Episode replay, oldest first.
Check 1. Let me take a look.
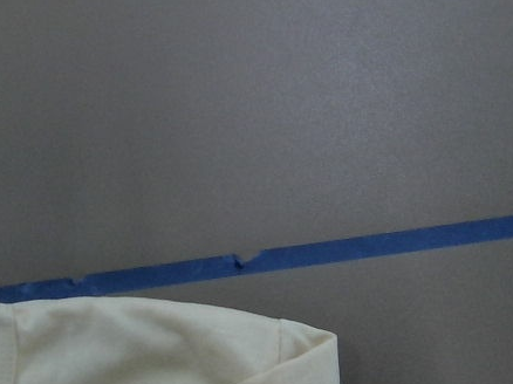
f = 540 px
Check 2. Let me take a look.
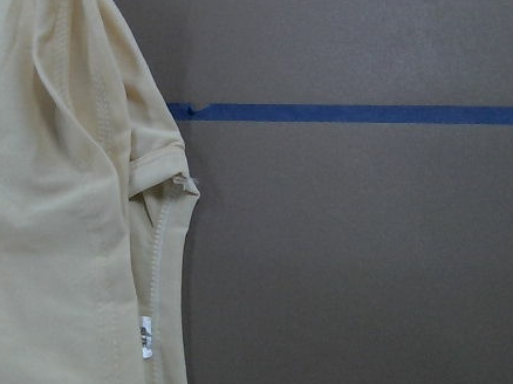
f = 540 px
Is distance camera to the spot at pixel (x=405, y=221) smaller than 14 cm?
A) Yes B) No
B) No

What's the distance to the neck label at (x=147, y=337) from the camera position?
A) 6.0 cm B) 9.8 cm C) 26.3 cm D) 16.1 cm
C) 26.3 cm

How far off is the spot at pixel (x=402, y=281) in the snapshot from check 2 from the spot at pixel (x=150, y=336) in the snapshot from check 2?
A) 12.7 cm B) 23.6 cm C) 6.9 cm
A) 12.7 cm

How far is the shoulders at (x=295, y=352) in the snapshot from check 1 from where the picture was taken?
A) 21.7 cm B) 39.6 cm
A) 21.7 cm

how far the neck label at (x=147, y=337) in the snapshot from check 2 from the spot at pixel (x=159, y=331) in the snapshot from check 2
0.6 cm

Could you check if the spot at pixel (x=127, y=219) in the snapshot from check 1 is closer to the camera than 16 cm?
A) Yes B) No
B) No

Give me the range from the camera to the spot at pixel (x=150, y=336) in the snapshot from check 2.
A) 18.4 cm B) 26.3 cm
B) 26.3 cm

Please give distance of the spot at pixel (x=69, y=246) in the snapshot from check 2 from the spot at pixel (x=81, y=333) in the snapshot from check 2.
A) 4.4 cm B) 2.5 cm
A) 4.4 cm

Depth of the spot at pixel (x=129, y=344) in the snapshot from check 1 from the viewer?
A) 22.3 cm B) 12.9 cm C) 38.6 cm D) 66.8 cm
A) 22.3 cm

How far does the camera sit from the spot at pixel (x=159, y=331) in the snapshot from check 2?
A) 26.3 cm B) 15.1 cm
A) 26.3 cm

